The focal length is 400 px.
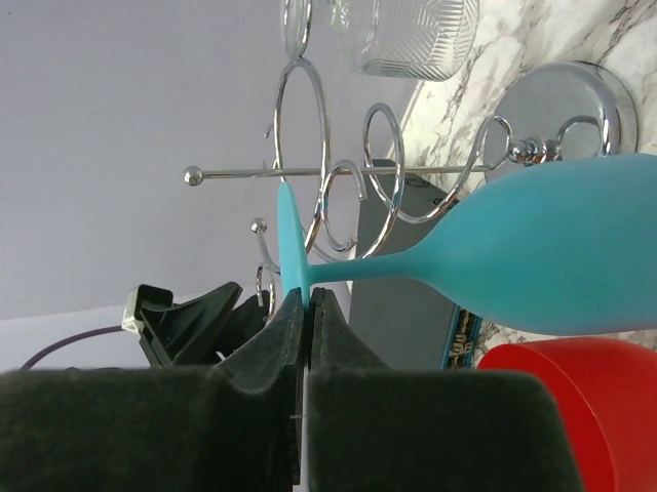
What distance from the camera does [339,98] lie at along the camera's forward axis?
1.862ft

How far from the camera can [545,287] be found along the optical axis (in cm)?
14.7

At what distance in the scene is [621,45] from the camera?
293 mm

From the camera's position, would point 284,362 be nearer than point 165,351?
Yes

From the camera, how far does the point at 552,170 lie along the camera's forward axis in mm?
161

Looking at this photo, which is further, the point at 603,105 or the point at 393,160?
the point at 393,160

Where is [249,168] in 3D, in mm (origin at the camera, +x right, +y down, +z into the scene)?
(-128, -126, 632)

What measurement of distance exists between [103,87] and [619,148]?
52.6 cm

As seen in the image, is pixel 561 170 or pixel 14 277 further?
pixel 14 277

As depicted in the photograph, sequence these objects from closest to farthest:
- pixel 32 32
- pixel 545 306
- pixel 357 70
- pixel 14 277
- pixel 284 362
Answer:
pixel 284 362 → pixel 545 306 → pixel 357 70 → pixel 32 32 → pixel 14 277

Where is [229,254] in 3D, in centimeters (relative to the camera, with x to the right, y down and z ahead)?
(-20.3, 1.2, 80.0)

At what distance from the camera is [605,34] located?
30.4 cm

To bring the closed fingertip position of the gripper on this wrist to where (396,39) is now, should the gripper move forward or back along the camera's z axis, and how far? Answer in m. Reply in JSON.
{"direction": "forward", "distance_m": 0.103}

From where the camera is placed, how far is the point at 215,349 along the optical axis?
0.374 m

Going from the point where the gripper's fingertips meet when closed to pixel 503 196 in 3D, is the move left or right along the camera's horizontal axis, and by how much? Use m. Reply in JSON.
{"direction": "right", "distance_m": 0.074}

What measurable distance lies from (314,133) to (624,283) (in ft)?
1.703

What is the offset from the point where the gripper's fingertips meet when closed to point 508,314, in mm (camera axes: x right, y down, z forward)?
(76, 6, 9)

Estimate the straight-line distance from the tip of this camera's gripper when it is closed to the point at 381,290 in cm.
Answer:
49.1

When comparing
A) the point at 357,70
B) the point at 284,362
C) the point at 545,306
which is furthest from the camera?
the point at 357,70

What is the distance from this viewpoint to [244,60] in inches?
19.24

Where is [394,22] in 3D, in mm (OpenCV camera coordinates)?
(39, -140, 246)

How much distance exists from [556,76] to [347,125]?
1.086 feet

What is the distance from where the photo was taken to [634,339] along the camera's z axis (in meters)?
0.299

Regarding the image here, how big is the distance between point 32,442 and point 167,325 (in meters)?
0.359

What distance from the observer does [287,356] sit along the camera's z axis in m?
0.086

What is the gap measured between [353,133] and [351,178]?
10.0cm

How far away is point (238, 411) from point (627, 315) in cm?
15.8
